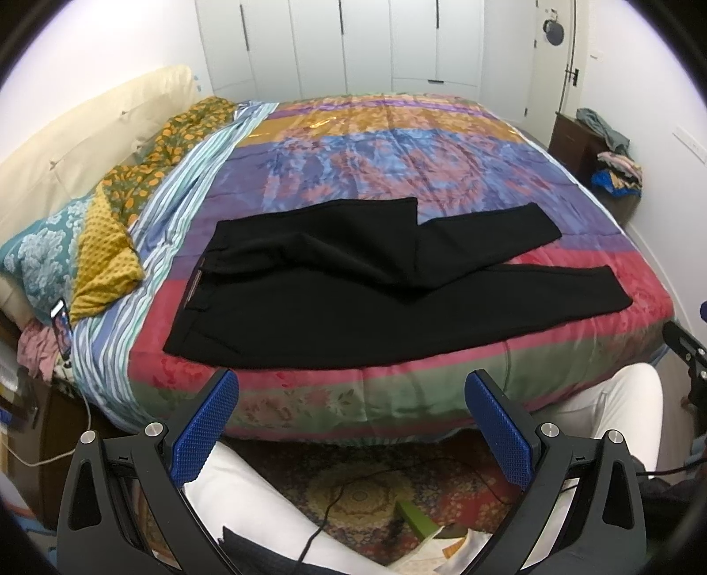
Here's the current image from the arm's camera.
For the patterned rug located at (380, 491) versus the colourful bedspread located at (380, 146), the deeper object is the colourful bedspread.
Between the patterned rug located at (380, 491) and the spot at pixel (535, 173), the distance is 42.4 inches.
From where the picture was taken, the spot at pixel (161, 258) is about 21.8 inches away.
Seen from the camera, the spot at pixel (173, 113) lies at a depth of 38.7 inches.
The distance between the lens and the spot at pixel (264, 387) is 13.7 inches.
